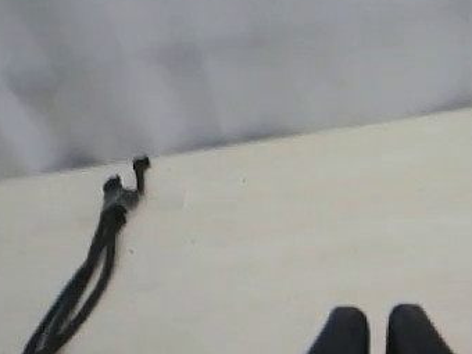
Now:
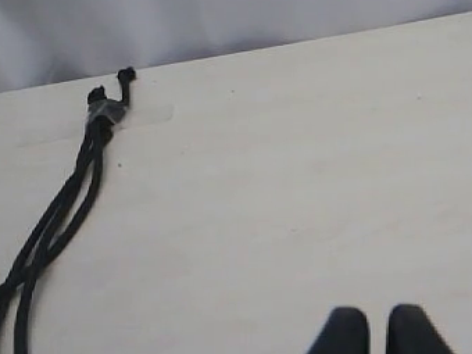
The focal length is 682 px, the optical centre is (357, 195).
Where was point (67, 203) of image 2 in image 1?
[78, 289]
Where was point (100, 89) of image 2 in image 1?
[116, 179]
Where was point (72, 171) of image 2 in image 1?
[85, 257]
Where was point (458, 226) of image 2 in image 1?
[465, 316]
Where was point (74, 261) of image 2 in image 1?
[83, 347]
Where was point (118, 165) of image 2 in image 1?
[130, 252]
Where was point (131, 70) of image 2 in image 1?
[146, 159]
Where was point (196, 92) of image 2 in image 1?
[208, 180]
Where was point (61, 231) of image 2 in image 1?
[72, 316]
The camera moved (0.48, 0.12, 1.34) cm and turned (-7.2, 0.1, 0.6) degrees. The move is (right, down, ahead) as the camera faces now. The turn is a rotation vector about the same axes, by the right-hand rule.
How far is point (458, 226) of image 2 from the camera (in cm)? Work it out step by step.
Same point in image 1: (465, 316)
Lens distortion: small
With the camera's turn undone = (465, 316) rotated by (7.2, -0.1, -0.6) degrees = (463, 228)
Disparity in x = 463 - 458 = 5 px, too small to triangulate
Depth by eye ≈ 43.0 cm
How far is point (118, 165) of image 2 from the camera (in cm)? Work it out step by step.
Same point in image 1: (130, 252)
Lens distortion: small
With the camera's turn undone = (130, 252) rotated by (7.2, -0.1, -0.6) degrees = (129, 169)
Disparity in x = 129 - 118 = 11 px
Pixels from centre = 129 - 357 = -228 px
Depth = (focal length × move right - pixels from centre × move ahead) / disparity = (682 × 0.48 - (-228) × 1.34) / 11 = (327.36 - (-305.52)) / 11 = 632.88 / 11 = 57.5 cm
